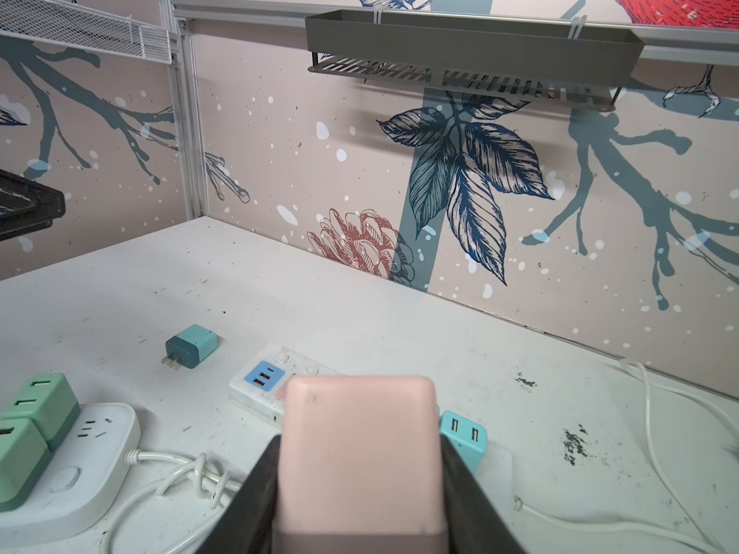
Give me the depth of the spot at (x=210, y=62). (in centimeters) About 67.4 cm.
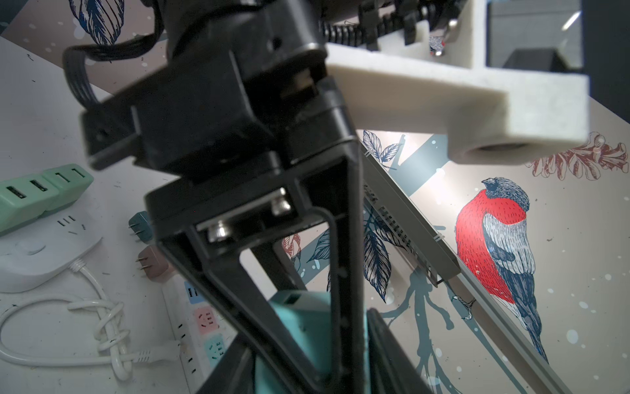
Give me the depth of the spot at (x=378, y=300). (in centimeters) About 62.4 cm.
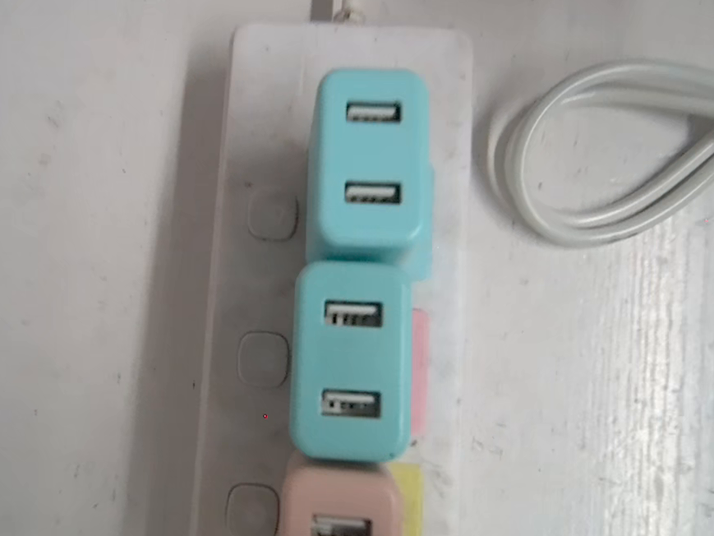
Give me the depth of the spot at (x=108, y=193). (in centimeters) About 19.6 cm.
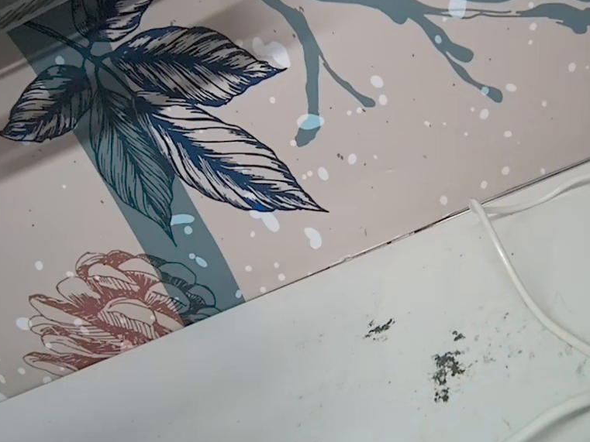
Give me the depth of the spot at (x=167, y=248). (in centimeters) About 68.1 cm.
